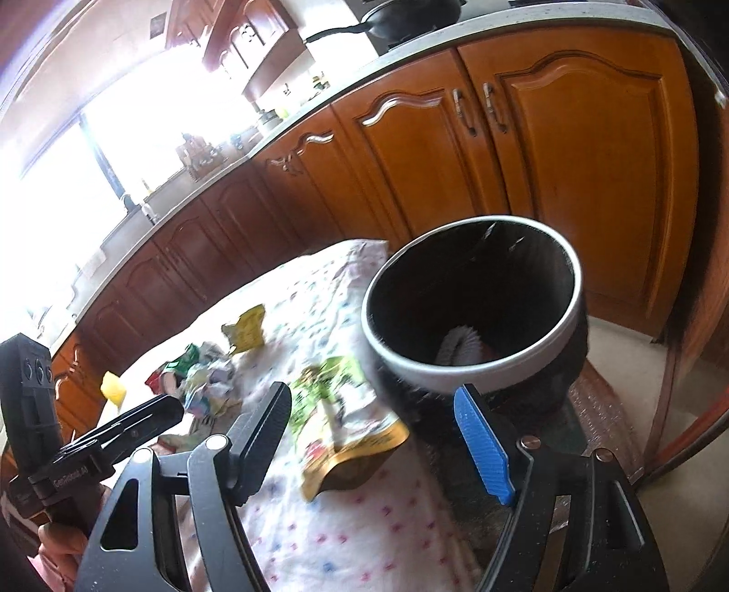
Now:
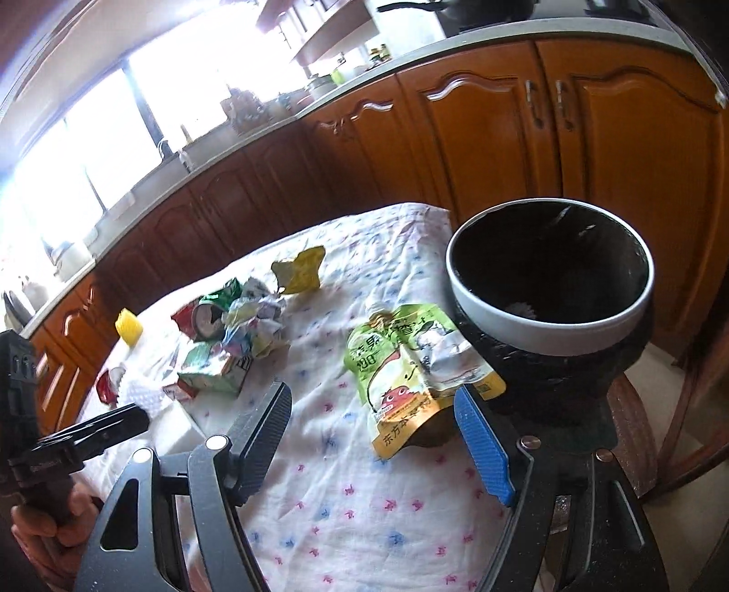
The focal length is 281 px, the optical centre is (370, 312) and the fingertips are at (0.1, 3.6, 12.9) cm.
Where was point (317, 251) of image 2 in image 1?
[257, 310]
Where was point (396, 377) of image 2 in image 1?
[316, 430]
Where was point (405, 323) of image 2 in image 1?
[329, 376]
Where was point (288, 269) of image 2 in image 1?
[234, 331]
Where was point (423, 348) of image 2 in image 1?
[338, 402]
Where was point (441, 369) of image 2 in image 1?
[352, 421]
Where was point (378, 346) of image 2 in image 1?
[305, 401]
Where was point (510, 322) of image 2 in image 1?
[413, 371]
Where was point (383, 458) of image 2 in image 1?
[309, 500]
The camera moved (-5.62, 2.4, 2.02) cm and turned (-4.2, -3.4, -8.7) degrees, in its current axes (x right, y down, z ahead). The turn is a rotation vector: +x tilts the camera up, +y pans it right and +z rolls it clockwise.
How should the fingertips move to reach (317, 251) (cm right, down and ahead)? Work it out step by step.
Same point in image 1: (257, 310)
Lens distortion: too large to triangulate
Depth by eye ≈ 32.3 cm
Right of the camera ≈ -6.3 cm
Down from the camera ≈ -7.2 cm
Offset = (right, down, depth) - fingertips = (-6.3, -7.2, 32.3) - (0.1, 3.6, 12.9) = (-6.4, -10.8, 19.4) cm
Between the fingers? no
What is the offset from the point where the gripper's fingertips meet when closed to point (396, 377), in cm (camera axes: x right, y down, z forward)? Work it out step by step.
Same point in image 1: (316, 430)
Lens distortion: too large to triangulate
Depth by eye ≈ 17.5 cm
Right of the camera = (x - centre x) × depth / focal length = (396 - 370) × 17.5 / 281 = 1.6 cm
Down from the camera = (y - centre y) × depth / focal length = (377 - 312) × 17.5 / 281 = 4.0 cm
Offset = (right, down, depth) - fingertips = (1.6, 4.0, 17.5) - (0.1, 3.6, 12.9) = (1.5, 0.4, 4.6) cm
Between the fingers? no
